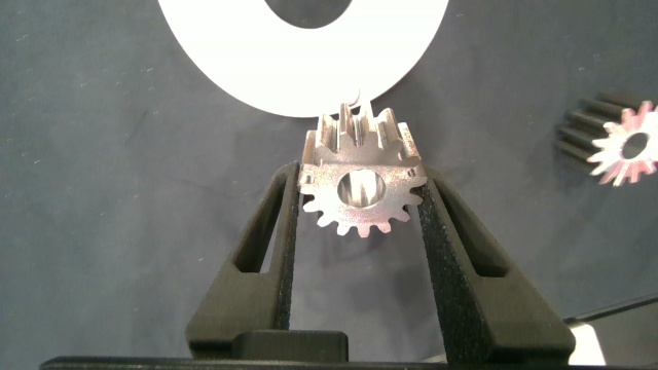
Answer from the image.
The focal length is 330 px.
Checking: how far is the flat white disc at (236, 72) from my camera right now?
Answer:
16.7 centimeters
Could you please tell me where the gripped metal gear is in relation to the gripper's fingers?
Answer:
The metal gear is held between the two black gripper fingers.
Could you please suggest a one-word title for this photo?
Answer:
Gears
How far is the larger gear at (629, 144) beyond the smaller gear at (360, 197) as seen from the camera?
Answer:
6.7 centimeters
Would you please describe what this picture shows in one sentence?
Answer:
A black two-fingered gripper holds a metallic toothed gear over a dark surface, with a white ring-shaped disc ahead of it and another gear off to the right.
